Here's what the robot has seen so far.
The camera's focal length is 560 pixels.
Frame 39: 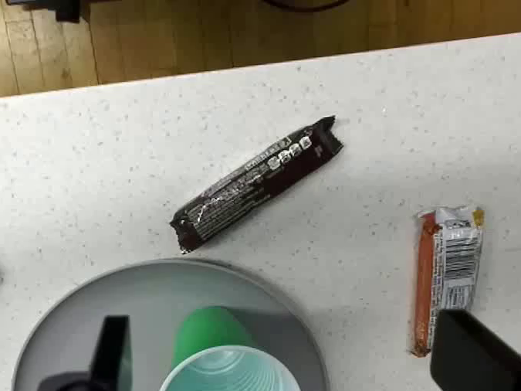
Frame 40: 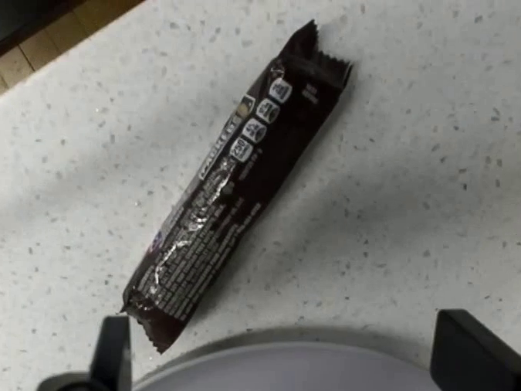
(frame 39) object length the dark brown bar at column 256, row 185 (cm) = 13
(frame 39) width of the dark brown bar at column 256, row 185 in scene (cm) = 3
